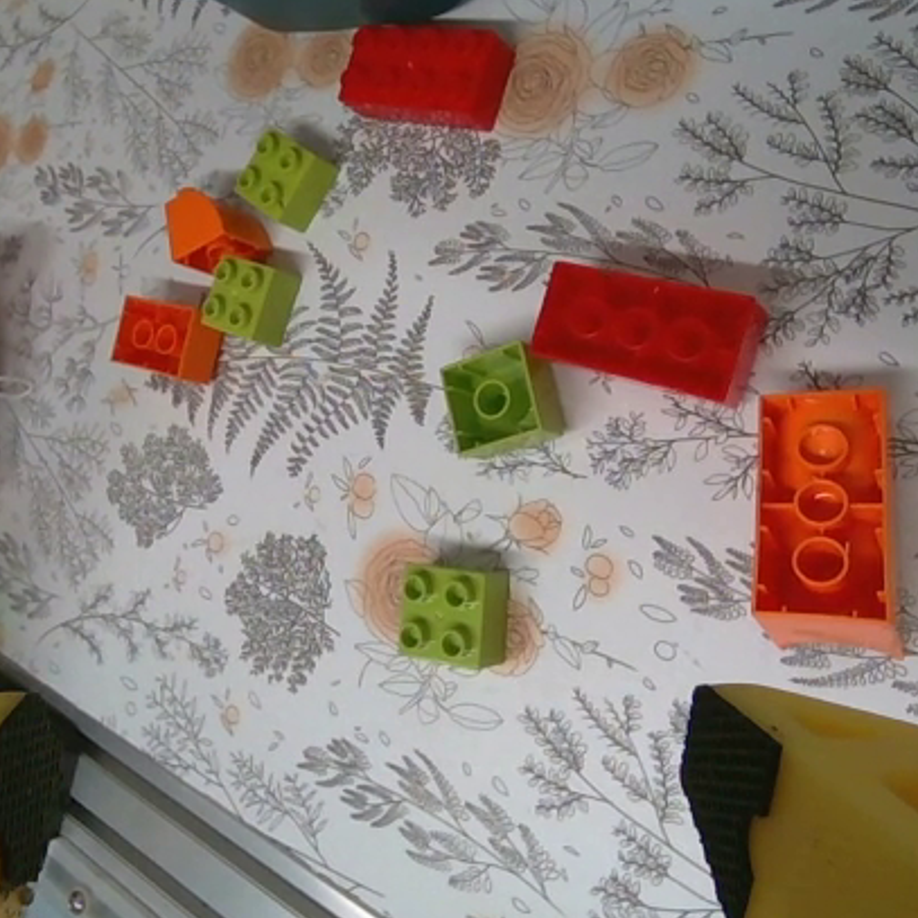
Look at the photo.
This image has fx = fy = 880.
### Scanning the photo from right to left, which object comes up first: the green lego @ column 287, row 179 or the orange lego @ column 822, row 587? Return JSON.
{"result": "the orange lego"}

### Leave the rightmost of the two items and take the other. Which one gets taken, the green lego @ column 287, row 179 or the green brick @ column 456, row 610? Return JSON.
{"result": "the green lego"}

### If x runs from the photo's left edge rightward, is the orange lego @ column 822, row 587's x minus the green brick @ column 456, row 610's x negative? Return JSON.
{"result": "no"}

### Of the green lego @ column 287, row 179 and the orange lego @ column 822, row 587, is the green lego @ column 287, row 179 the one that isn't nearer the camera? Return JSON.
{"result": "yes"}

